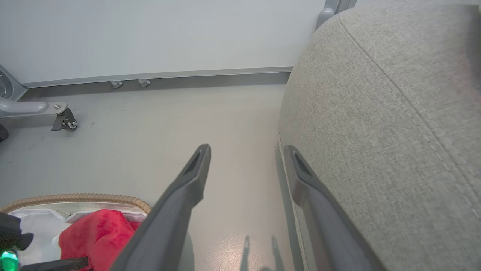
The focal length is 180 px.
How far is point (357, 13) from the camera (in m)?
0.20
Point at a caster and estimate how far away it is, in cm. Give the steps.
Position in the image: (65, 122)
Edge pixels: (64, 110), (64, 129)
Size in pixels = 129 - 110 = 19 px
Physical size ≈ 5.4 cm
Distance = focal length · physical size / size in pixels = 180 · 5.4 / 19 = 51.2 cm
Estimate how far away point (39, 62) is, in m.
0.51
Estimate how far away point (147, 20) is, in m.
0.45
